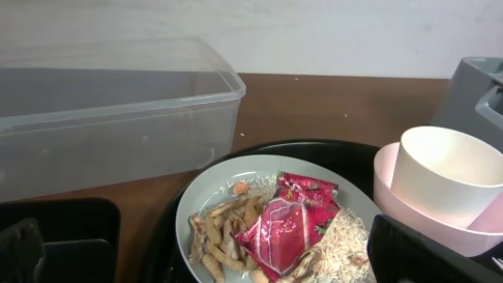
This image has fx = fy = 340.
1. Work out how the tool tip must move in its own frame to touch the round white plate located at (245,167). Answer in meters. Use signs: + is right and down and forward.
(0.040, 0.136, 0.229)
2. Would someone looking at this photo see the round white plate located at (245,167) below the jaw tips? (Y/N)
N
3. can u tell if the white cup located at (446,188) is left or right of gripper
right
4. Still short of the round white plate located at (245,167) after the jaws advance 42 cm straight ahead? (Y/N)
N
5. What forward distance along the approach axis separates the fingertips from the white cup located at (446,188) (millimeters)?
132
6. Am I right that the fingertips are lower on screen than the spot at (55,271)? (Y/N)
N
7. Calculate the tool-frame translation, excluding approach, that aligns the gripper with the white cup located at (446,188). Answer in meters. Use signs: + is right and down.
(0.180, 0.087)
